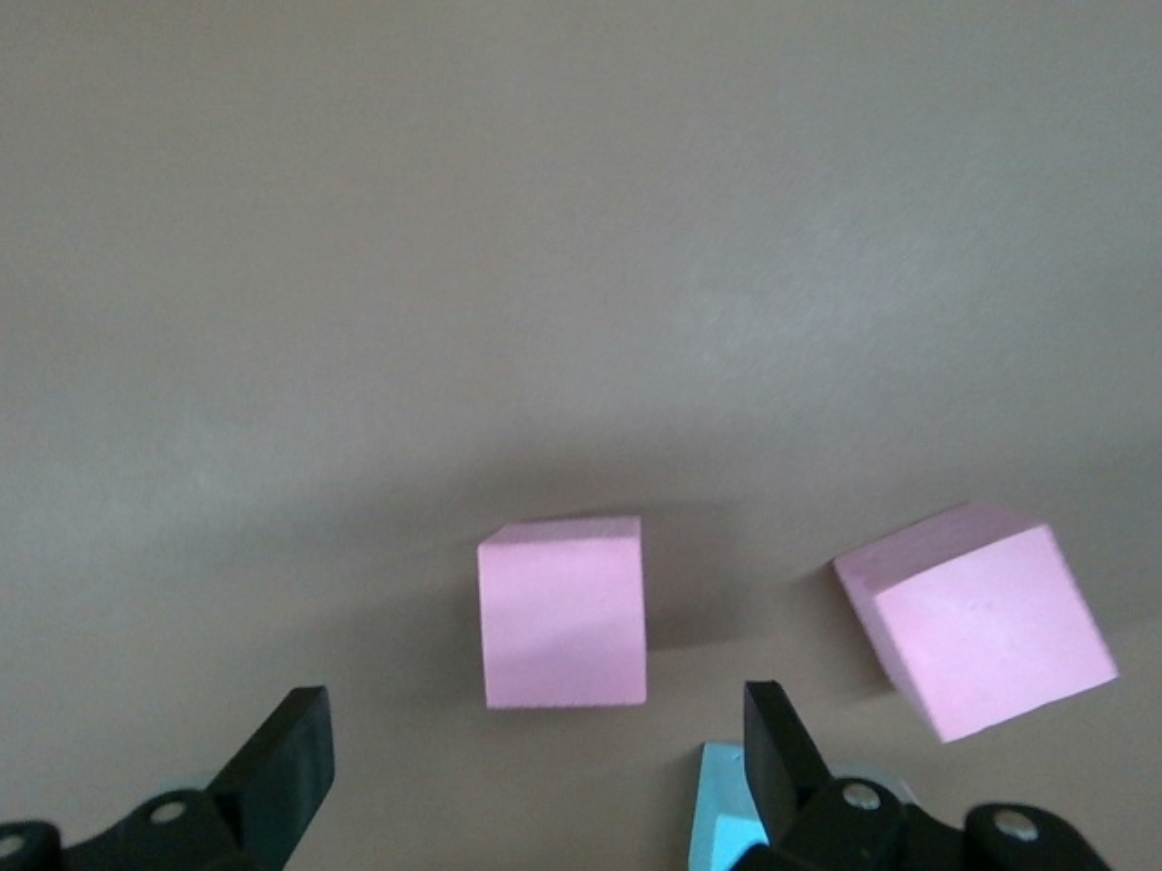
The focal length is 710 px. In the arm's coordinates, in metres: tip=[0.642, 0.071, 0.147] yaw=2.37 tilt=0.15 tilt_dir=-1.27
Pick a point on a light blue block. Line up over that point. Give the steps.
Light blue block: pixel (728, 826)
Where the gripper would land: (586, 591)
Error right in the image: about 0.051 m
Error up in the image: about -0.088 m
Image right, in the arm's axes = (cos(yaw), sin(yaw)) = (cos(2.37), sin(2.37)) = (-0.717, 0.697)
Image up, in the arm's axes = (-sin(yaw), cos(yaw)) = (-0.697, -0.717)
Move = error right * image right + error up * image up = 0.051 * (-0.717, 0.697) + (-0.088) * (-0.697, -0.717) = (0.025, 0.099) m
Goal = tip + move = (0.642, 0.071) + (0.025, 0.099) = (0.667, 0.170) m
Length of the move = sqrt(0.025^2 + 0.099^2) = 0.102 m
Already lined up (within 0.02 m)? 0.102 >= 0.02, so no
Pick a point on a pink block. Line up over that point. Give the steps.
Pink block: pixel (970, 606)
Where the gripper would land: (586, 591)
Error right in the image: about 0.134 m
Error up in the image: about -0.004 m
Image right, in the arm's axes = (cos(yaw), sin(yaw)) = (cos(2.37), sin(2.37)) = (-0.717, 0.697)
Image up, in the arm's axes = (-sin(yaw), cos(yaw)) = (-0.697, -0.717)
Move = error right * image right + error up * image up = 0.134 * (-0.717, 0.697) + (-0.004) * (-0.697, -0.717) = (-0.093, 0.096) m
Goal = tip + move = (0.642, 0.071) + (-0.093, 0.096) = (0.549, 0.167) m
Length of the move = sqrt((-0.093)^2 + 0.096^2) = 0.134 m
Already lined up (within 0.02 m)? 0.134 >= 0.02, so no
